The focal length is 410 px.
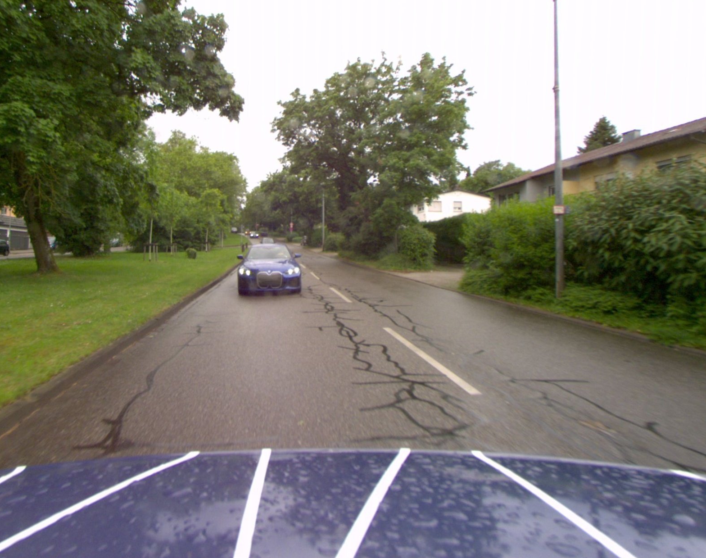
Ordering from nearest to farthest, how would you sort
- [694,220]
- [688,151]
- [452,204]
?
[694,220] → [688,151] → [452,204]

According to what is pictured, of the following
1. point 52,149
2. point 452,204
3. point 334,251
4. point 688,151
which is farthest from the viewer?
point 452,204

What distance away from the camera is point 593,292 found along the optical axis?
10.4 m

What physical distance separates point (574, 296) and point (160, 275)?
1326cm

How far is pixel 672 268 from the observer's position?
25.4ft

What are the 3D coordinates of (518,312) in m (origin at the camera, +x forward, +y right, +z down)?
(11.04, 3.77, 0.75)

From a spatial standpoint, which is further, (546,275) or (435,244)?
(435,244)

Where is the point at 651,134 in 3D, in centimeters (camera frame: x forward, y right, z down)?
(3440, 2101, -1072)

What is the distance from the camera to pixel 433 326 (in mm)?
8465

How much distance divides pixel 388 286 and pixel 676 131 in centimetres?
2670

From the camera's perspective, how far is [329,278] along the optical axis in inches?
694

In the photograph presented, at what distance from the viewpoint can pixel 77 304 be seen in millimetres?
8480

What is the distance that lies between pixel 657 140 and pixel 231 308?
30.1 meters

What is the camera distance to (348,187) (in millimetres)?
36032

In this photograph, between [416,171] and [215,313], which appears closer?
[215,313]

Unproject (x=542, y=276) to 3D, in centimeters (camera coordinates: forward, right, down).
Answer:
(1100, 432, -11)

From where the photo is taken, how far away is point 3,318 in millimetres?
6645

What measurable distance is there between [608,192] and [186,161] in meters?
57.7

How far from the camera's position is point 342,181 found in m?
34.4

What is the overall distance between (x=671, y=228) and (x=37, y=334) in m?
10.6

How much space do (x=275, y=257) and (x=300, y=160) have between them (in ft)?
55.6

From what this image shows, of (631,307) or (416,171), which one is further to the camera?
(416,171)

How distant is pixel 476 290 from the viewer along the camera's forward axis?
13.3m
